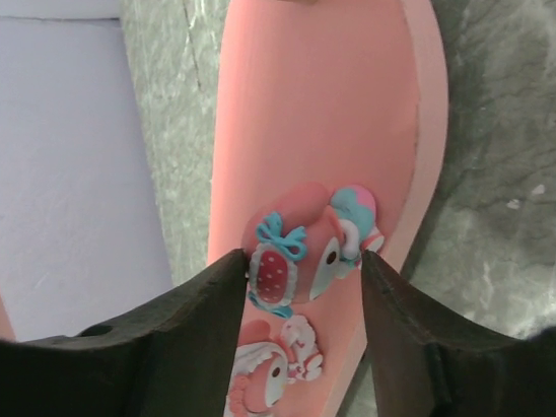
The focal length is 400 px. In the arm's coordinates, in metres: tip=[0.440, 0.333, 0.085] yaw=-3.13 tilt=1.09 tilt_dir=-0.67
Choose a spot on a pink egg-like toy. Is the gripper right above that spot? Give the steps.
Pink egg-like toy: pixel (307, 249)
Going straight down, the gripper lands at: (303, 260)
Error right in the picture ≈ 0.011 m
Error up in the picture ≈ 0.010 m
Picture right, in the arm's axes = (cos(yaw), sin(yaw)) = (cos(-3.13), sin(-3.13)) = (-1.000, -0.012)
Picture up, in the arm's axes = (-sin(yaw), cos(yaw)) = (0.012, -1.000)
Move = error right · picture right + error up · picture up = 0.011 · (-1.000, -0.012) + 0.010 · (0.012, -1.000) = (-0.011, -0.010) m
Target = tip + move = (0.440, 0.333) + (-0.011, -0.010) = (0.429, 0.323) m
Length of the move = √((-0.011)² + (-0.010)²) = 0.015 m
Lined up (within 0.02 m)? 0.015 < 0.02, so yes
